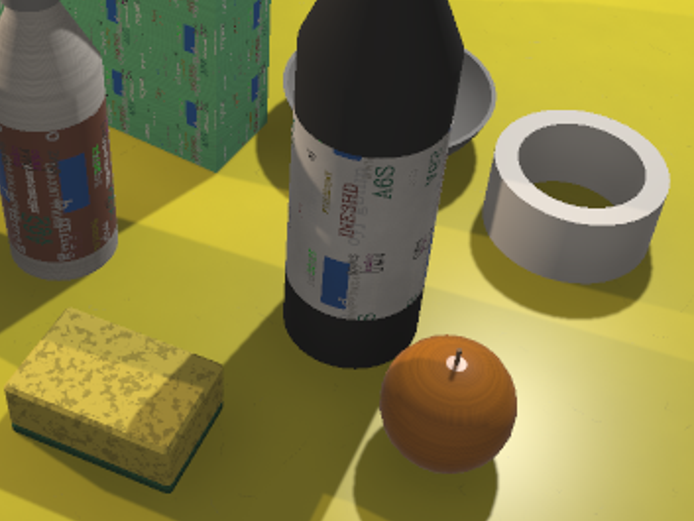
Prompt: What's the depth of the bottle at column 48, row 126 in this frame?
Response: 0.563 m

Prompt: depth of the point at column 402, row 441
Response: 0.546 m

Prompt: What's the z-distance of the sponge at column 116, row 398 from the camera?
Response: 0.546 m

Prompt: For this image, determine the depth of the point at column 400, row 217.
Response: 0.537 m

Prompt: Quick one: depth of the point at column 120, row 120?
Response: 0.728 m

Prompt: how far between the point at column 120, row 120 and the sponge at column 116, row 398
Response: 0.242 m

Prompt: Report the depth value at the point at column 65, row 435.
Response: 0.553 m

